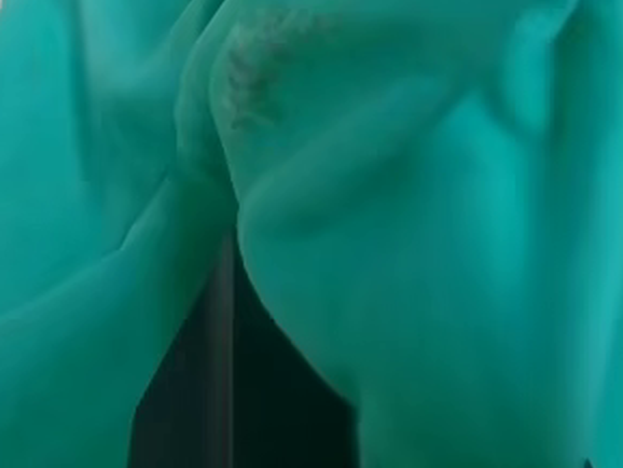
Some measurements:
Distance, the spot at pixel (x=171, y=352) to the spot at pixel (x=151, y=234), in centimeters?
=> About 2.3cm
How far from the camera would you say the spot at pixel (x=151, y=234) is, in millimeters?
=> About 87mm
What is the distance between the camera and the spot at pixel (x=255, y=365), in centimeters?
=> About 6.5cm
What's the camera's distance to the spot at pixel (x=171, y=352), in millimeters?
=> About 67mm
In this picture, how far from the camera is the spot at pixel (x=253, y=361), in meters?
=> About 0.066m
